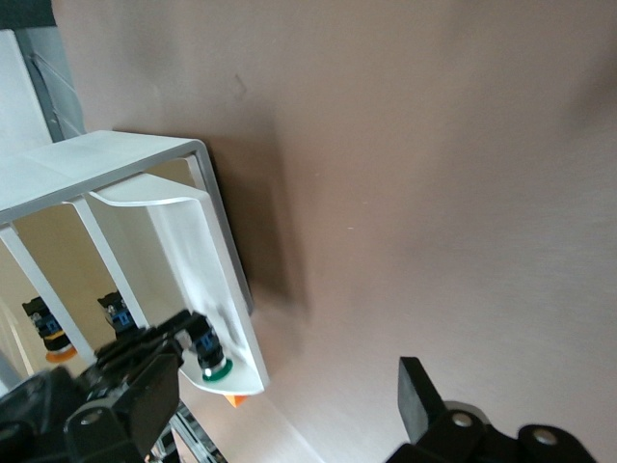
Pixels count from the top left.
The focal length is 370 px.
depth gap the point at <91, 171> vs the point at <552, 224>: 17.5 cm.
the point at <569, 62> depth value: 18.5 cm.
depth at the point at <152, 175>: 44.1 cm.
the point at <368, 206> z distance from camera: 32.2 cm.
